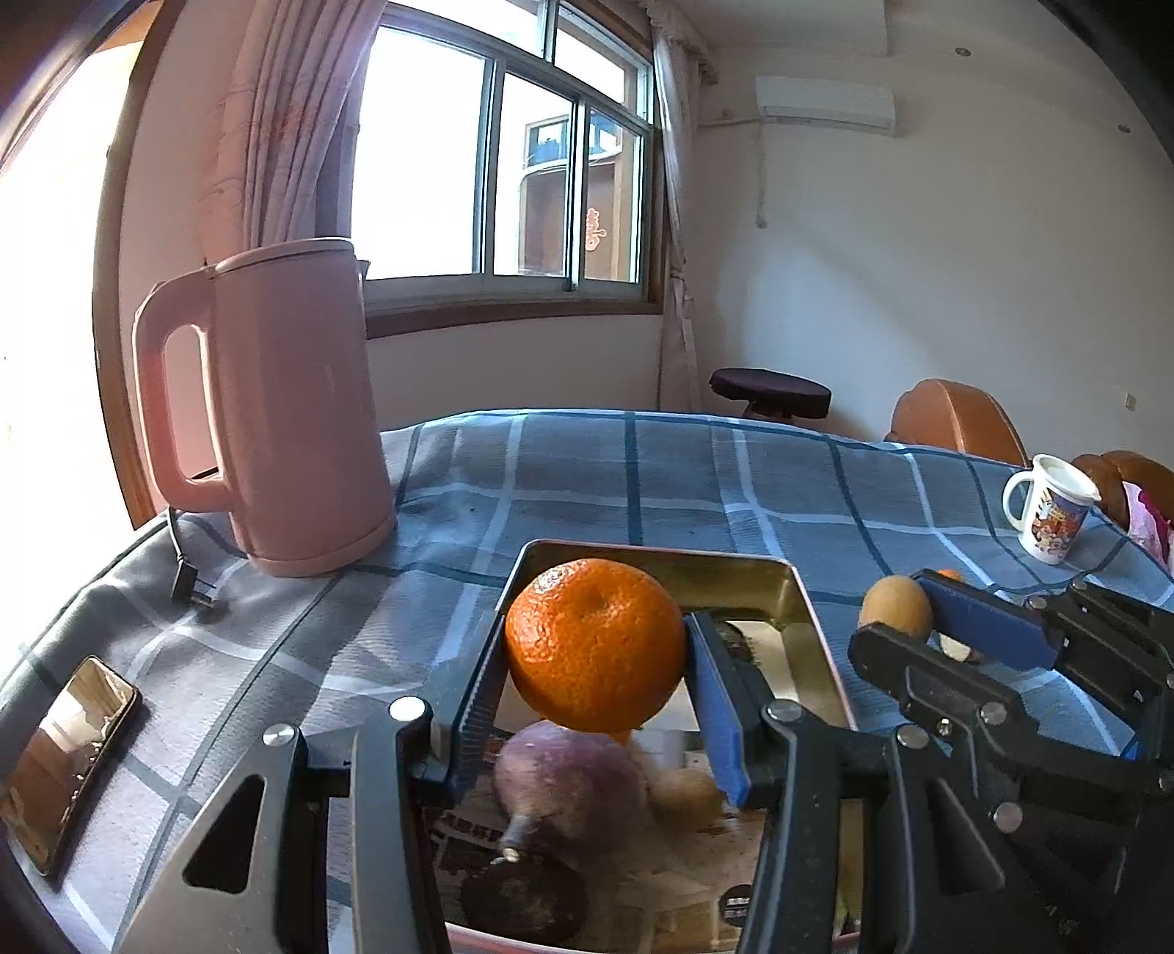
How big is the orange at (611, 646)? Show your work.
Actual span ≈ 4.3 cm
Opposite edges: (506, 646), (685, 646)
Apparent span = 685 − 506 = 179 px
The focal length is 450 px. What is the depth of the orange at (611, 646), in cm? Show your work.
Distance from the camera = focal length × actual span / apparent span = 450 × 4.3 / 179 = 10.8 cm
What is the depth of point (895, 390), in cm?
203.2
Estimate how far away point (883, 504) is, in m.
0.376
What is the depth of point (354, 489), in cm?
29.5
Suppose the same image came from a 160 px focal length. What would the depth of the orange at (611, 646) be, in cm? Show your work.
Distance from the camera = focal length × actual span / apparent span = 160 × 4.3 / 179 = 3.8 cm
